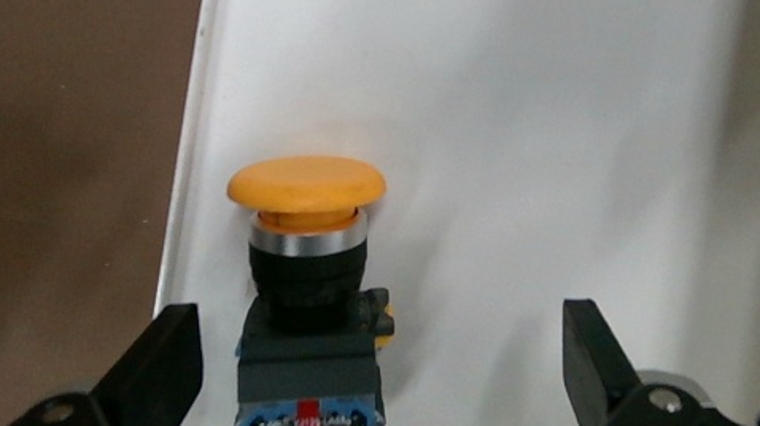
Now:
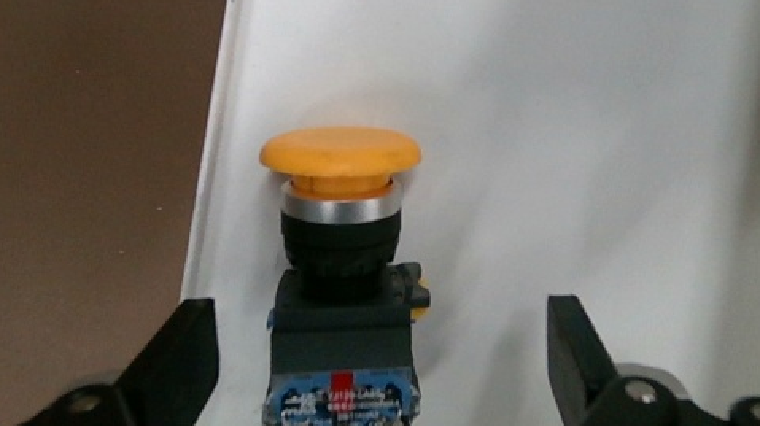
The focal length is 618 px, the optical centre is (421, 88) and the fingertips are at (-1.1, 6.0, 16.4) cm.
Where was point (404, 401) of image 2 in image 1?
out of view
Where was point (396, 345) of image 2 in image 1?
[361, 373]
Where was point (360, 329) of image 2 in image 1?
[321, 360]
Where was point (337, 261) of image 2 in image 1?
[303, 292]
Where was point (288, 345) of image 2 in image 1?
[255, 375]
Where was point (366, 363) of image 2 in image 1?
[331, 390]
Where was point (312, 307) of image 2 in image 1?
[279, 337]
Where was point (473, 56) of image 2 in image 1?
[441, 83]
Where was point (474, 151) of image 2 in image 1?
[443, 177]
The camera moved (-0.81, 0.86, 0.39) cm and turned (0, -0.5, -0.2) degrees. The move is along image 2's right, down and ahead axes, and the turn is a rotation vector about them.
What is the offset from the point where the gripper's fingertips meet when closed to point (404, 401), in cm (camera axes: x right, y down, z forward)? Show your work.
In image 1: out of view, so can't triangulate
Depth ≈ 15.8 cm
Right of the camera = (x - centre x) · depth / focal length = (404 - 421) · 15.8 / 618 = -0.4 cm
Down from the camera = (y - centre y) · depth / focal length = (401 - 88) · 15.8 / 618 = 8.0 cm
Offset = (right, down, depth) - fingertips = (-0.4, 8.0, 15.8) - (-1.1, 6.0, 16.4) = (0.7, 2.0, -0.6) cm
Between the fingers? no
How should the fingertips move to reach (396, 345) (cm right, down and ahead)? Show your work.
In image 1: (361, 373)
Lens distortion: small
Corrected for the turn = (361, 373) rotated by (0, 0.5, 0.2) degrees = (365, 373)
Disparity in x = 365 - 396 = -31 px
Pixels from centre = 365 - 421 = -56 px
Depth = (focal length · move right - pixels from centre · move ahead) / disparity = (618 · (-0.81) - (-56) · 0.39) / (-31) = (-500.58 - (-21.84)) / (-31) = -478.74 / (-31) = 15.4 cm
Right of the camera = (x - centre x) · depth / focal length = (396 - 421) · 15.4 / 618 = -0.6 cm
Down from the camera = (y - centre y) · depth / focal length = (345 - 88) · 15.4 / 618 = 6.4 cm
Offset = (right, down, depth) - fingertips = (-0.6, 6.4, 15.4) - (-1.1, 6.0, 16.4) = (0.5, 0.4, -1.0) cm
Between the fingers? yes
